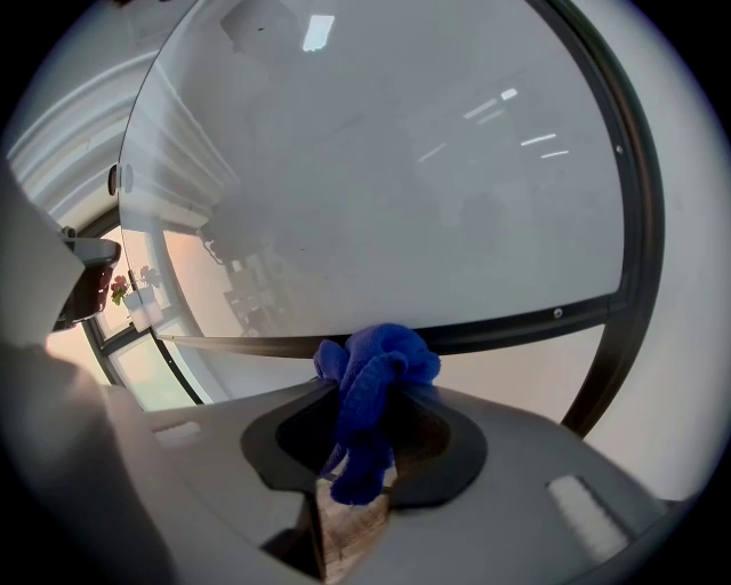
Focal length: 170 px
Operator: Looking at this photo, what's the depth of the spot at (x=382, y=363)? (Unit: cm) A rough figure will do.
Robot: 9 cm
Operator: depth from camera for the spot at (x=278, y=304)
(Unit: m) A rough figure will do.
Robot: 0.12 m
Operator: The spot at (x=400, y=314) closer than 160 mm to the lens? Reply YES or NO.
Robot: YES
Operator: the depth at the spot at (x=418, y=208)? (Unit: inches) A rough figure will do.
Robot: 3 in
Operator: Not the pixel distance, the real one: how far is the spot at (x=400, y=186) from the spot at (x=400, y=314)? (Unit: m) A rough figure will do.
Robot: 0.06 m
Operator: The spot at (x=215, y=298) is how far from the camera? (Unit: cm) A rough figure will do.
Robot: 15 cm
